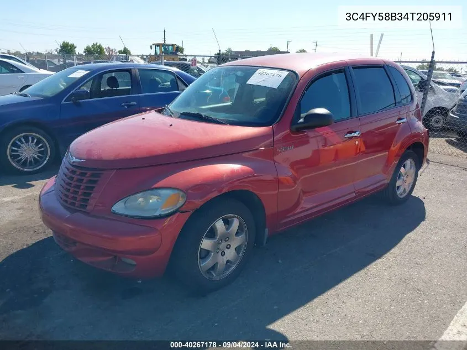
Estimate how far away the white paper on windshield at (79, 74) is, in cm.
668.0
